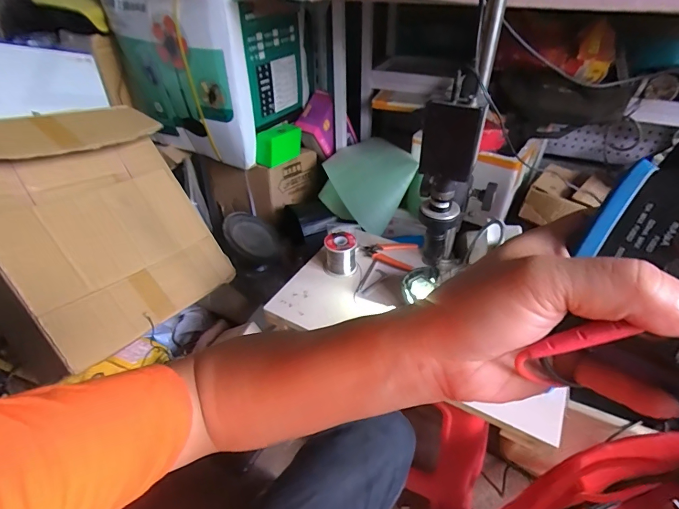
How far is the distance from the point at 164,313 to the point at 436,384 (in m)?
0.77

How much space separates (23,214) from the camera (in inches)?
29.47

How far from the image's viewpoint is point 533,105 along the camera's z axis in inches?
43.07

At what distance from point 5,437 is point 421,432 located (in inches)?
36.76

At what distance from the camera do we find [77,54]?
116.7cm

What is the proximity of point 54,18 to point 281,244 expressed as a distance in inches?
45.51

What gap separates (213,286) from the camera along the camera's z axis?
3.000 ft

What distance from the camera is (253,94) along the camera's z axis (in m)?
1.02

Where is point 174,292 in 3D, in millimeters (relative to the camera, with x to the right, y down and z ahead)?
(-377, 86, 861)

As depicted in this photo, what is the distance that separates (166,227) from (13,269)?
306 millimetres

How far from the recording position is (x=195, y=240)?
37.58 inches

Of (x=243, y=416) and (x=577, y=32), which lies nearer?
(x=243, y=416)

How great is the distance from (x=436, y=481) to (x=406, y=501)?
151 millimetres

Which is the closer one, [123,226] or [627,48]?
[123,226]

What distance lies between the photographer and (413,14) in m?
1.32

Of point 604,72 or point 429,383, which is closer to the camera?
point 429,383

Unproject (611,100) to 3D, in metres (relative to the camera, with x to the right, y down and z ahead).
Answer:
(0.773, -0.440, 1.077)

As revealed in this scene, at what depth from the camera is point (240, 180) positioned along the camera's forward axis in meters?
1.24

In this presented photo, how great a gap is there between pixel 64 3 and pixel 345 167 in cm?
106.0

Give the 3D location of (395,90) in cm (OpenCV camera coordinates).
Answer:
(19.2, -56.2, 129.9)

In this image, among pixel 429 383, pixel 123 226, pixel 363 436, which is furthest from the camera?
pixel 123 226

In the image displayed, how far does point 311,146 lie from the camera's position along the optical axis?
1.27 m

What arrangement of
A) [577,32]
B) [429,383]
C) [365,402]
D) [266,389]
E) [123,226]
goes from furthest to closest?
[577,32] > [123,226] > [266,389] > [365,402] > [429,383]
